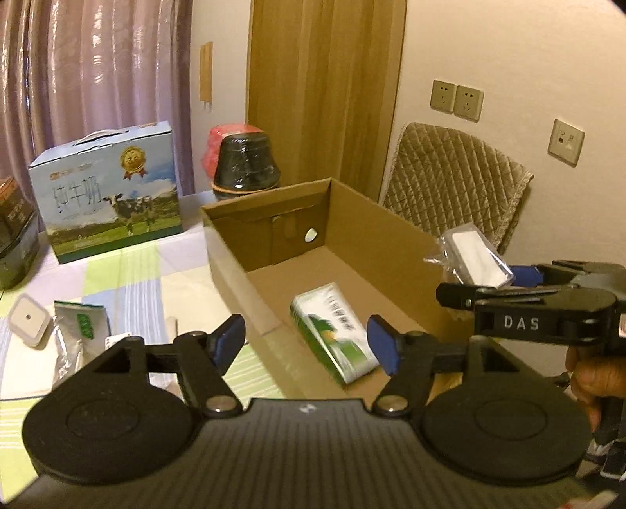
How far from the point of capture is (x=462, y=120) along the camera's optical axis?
0.672m

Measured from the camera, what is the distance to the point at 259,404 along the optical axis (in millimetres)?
60

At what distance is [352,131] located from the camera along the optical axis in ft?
2.711

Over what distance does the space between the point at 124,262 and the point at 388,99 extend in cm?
85.8

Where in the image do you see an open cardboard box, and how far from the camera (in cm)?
(372, 219), 40.4 cm

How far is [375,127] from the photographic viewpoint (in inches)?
34.01

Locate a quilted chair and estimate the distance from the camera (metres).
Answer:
[449, 188], 0.712 metres

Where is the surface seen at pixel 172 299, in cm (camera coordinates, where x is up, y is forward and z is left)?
(-7.4, 38.8, 19.7)

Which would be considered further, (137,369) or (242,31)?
(242,31)

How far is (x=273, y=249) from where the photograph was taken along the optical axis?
45.4 centimetres

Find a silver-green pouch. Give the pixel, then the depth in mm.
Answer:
(78, 329), 264 mm

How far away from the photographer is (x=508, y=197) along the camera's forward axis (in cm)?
56.3

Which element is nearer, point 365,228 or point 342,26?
point 365,228

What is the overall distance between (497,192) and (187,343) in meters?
0.723

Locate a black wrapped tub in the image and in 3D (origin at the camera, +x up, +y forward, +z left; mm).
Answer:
(247, 164), at (144, 475, 104)

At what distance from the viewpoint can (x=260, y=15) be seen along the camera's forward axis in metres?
0.505

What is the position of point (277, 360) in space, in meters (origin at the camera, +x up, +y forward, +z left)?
(-0.102, 0.253, 0.028)

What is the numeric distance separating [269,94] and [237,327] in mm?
653

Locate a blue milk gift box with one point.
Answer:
(105, 196)

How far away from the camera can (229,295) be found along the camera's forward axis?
0.340m

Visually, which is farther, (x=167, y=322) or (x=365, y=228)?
(x=365, y=228)

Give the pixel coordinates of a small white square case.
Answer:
[29,321]

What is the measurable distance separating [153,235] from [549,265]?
0.586m
